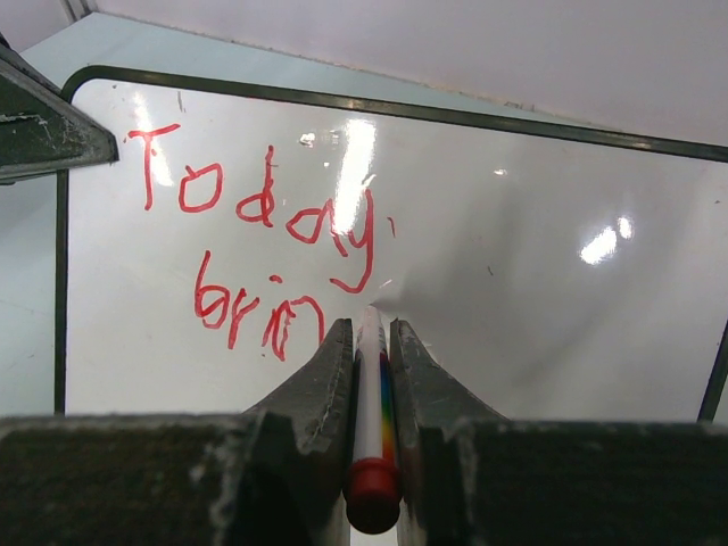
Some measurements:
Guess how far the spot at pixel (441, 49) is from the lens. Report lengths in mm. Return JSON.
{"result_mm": 517}
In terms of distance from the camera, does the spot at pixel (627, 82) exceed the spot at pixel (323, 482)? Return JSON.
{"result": true}
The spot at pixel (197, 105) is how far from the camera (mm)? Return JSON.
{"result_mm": 211}
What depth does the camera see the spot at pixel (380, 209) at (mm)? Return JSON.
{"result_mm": 204}
